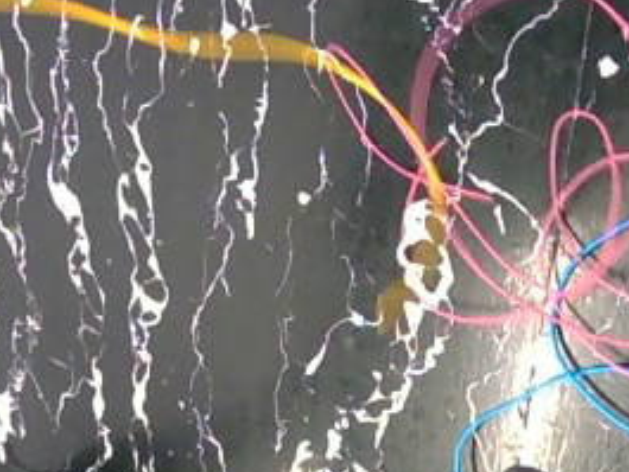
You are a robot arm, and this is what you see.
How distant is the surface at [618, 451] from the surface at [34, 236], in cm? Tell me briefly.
About 33.4 cm apart.

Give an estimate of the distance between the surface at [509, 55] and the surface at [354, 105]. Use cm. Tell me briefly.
Estimated: 6.8 cm.

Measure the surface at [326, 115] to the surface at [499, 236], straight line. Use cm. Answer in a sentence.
I get 9.2 cm.

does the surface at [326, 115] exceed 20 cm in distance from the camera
yes

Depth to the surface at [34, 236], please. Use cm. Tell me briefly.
Estimated at 52.2 cm.

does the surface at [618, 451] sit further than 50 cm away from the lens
no

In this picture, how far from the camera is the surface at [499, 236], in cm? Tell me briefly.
Maybe 36.2 cm.

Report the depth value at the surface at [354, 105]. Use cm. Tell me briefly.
Roughly 39.3 cm from the viewpoint.

